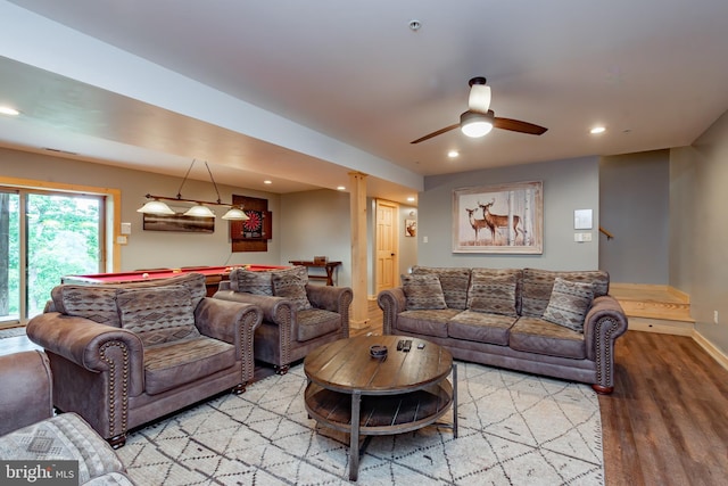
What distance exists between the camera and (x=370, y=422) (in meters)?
1.79

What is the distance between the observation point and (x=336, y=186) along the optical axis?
562 cm

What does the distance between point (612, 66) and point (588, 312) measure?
76.5 inches

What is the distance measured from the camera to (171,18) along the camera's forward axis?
1911 mm

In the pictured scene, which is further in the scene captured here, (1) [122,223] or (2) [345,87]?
(1) [122,223]

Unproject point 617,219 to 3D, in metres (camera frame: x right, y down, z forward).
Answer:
(4.53, -0.43, 6.11)

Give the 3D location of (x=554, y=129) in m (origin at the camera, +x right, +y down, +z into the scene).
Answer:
(2.05, -1.22, 3.67)

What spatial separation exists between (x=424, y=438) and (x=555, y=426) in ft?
2.98

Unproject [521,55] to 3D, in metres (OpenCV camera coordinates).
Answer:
(1.05, -1.25, 2.27)

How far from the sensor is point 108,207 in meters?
5.62

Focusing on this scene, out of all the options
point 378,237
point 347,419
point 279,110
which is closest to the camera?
point 347,419

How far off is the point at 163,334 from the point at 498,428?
250cm

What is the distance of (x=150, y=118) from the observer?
2619mm

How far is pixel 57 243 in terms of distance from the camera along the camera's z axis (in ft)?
17.3

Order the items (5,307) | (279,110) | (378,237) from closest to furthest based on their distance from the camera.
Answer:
(279,110) → (5,307) → (378,237)

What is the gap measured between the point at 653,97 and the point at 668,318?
10.1 ft

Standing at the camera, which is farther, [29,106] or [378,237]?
[378,237]

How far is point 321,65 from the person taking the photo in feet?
7.88

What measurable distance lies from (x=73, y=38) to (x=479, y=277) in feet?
13.0

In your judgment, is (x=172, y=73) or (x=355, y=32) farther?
(x=172, y=73)

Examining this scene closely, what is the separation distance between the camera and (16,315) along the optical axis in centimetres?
491

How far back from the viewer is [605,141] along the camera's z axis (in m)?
4.09

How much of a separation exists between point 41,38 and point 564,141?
4747 mm
